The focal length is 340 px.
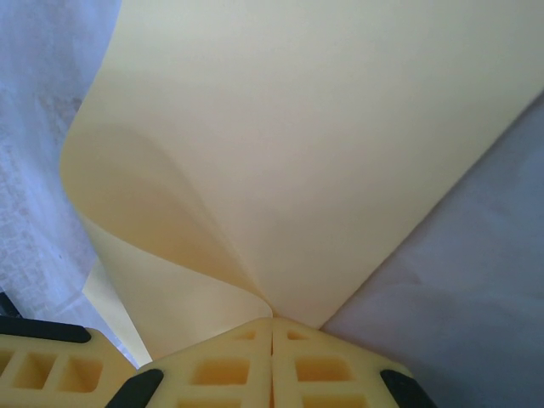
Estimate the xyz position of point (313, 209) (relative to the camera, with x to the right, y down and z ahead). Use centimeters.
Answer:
(0.9, 0.0, 7.1)

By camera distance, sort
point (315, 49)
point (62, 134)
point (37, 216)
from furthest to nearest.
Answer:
point (37, 216), point (62, 134), point (315, 49)

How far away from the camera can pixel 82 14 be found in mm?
105

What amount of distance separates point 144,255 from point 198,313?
2.8 centimetres

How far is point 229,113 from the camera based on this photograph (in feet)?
0.26

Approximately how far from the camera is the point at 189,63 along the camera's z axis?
0.267 ft

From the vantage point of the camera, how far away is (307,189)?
0.07 meters

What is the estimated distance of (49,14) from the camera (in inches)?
4.68

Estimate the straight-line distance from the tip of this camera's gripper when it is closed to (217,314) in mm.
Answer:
20

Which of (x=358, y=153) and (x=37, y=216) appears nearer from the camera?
(x=358, y=153)

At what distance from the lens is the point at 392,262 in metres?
0.06

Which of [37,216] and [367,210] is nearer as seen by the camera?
[367,210]

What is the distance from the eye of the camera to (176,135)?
0.09m

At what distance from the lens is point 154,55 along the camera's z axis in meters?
0.09

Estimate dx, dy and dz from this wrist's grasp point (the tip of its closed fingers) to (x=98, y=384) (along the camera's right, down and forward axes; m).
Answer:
(-0.050, 0.015, 0.000)

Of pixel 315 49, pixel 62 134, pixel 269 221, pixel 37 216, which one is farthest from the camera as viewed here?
pixel 37 216

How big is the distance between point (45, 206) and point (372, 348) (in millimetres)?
194

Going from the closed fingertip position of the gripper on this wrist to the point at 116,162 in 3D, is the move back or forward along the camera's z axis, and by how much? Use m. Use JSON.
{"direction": "forward", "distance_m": 0.023}

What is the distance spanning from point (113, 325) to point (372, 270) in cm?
15.7

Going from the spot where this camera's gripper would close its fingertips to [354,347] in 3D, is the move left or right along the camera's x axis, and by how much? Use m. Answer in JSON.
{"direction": "right", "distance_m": 0.017}

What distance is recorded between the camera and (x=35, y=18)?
12.6 cm

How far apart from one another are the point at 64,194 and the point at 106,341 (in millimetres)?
90

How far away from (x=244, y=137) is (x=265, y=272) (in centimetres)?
3.5

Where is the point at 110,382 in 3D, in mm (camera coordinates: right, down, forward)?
(-47, 50, 95)

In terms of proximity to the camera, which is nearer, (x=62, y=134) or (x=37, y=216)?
(x=62, y=134)

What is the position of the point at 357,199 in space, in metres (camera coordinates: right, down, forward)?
(0.016, -0.002, 0.064)

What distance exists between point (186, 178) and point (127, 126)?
0.096ft
